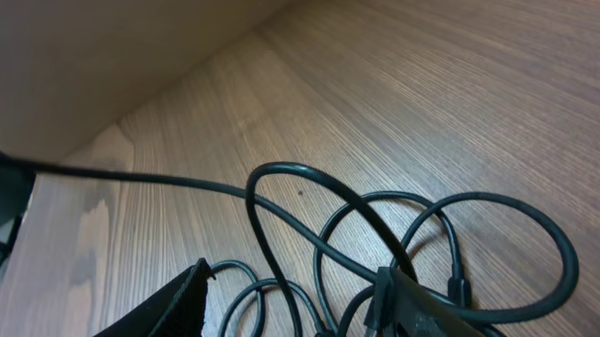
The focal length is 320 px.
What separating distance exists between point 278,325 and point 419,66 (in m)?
0.298

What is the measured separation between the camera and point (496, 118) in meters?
0.279

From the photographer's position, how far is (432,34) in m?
0.376

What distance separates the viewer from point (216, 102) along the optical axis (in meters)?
0.492

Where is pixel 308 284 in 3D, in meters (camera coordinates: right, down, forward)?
(0.007, 0.095, 0.264)

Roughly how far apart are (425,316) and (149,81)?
2.057 feet

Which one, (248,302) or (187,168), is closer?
(248,302)

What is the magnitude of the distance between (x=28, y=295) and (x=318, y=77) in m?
0.478

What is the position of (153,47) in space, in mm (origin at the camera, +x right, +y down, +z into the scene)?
(-255, -210, 548)

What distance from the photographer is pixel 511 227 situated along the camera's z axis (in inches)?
8.91

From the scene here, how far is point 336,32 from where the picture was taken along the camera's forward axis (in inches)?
18.25

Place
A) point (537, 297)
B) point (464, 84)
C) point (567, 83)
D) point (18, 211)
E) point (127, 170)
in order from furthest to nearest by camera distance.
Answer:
point (18, 211)
point (127, 170)
point (464, 84)
point (567, 83)
point (537, 297)

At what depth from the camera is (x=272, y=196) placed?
0.335 metres

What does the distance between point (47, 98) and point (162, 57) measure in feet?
0.672

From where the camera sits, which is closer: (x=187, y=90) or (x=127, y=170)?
(x=127, y=170)

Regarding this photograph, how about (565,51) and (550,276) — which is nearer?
(550,276)

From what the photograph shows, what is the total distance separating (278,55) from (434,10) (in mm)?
224

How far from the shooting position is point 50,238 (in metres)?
0.471

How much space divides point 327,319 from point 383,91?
240mm

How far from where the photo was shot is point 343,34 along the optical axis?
0.454 metres

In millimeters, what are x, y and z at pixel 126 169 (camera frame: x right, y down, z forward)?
(-271, 2, 492)

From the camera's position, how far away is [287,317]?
25.6cm

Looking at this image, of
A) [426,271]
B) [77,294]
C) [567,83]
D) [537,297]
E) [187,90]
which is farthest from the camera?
[187,90]
